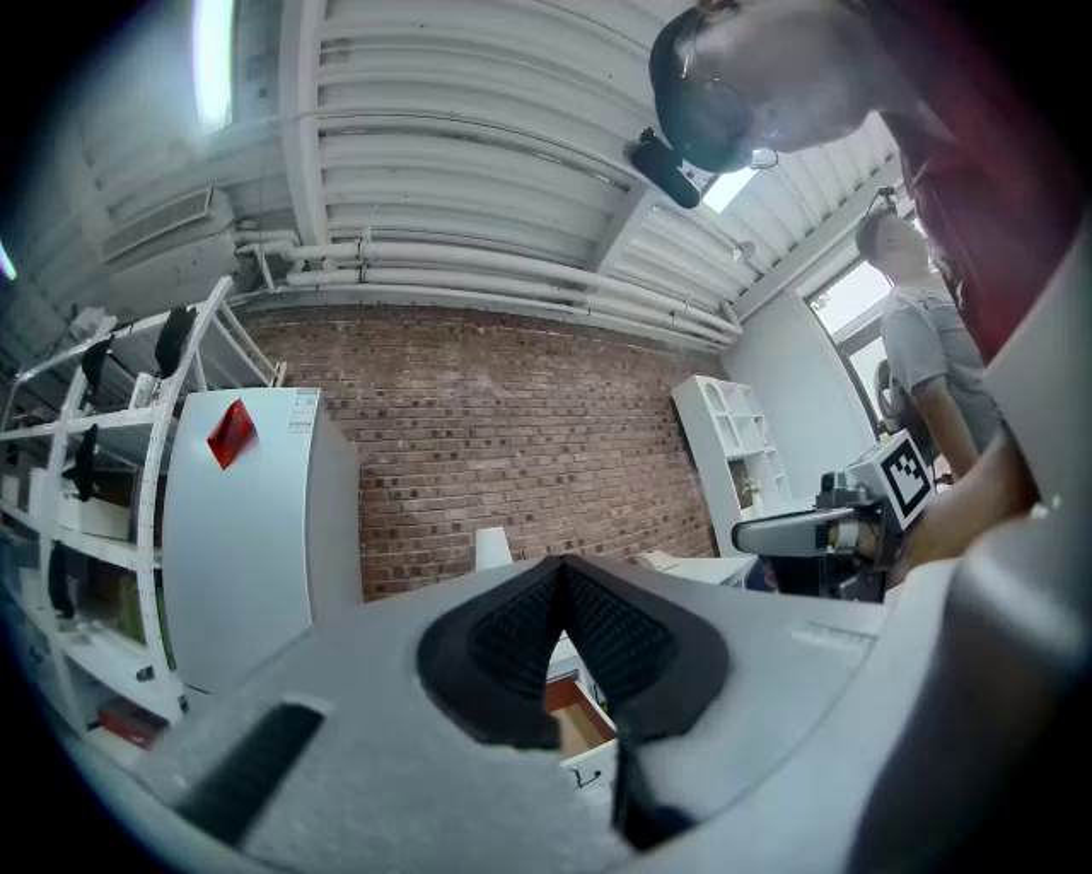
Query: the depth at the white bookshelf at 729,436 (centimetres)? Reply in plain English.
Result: 168.0 centimetres, roughly.
